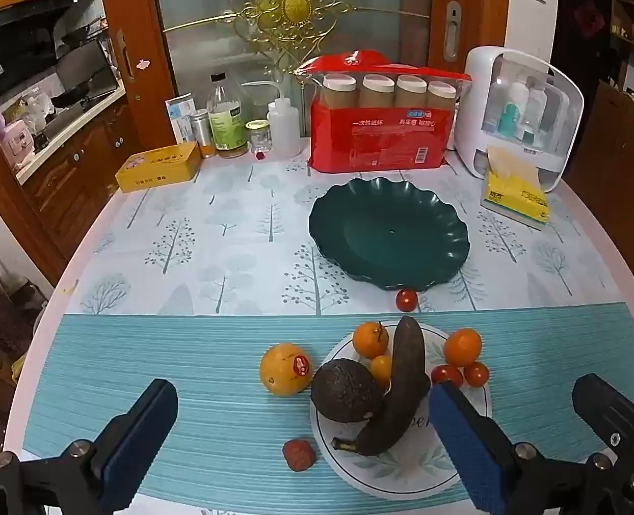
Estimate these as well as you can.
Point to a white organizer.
521,114

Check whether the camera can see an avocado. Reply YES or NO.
YES.

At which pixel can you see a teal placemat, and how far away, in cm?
179,358, 33.1 centimeters

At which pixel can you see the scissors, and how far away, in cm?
No scissors in view, so I can't say.

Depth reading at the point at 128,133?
The distance between the lens and the point at 128,133 is 167.2 centimeters.

